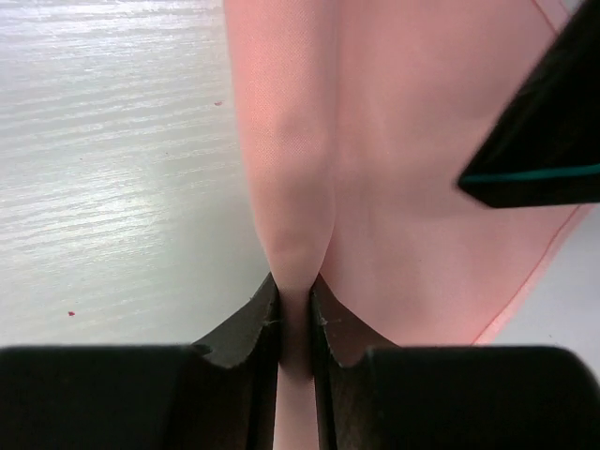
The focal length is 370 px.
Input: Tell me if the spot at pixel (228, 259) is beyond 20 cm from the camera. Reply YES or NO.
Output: NO
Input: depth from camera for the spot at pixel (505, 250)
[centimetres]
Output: Roughly 17.7 cm
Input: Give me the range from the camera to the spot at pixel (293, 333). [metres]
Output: Roughly 0.130 m
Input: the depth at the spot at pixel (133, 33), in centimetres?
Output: Roughly 11.8 cm
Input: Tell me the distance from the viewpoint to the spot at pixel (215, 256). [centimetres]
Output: Roughly 14.5 cm
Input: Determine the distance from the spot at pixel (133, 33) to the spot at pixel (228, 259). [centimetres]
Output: Roughly 8.5 cm
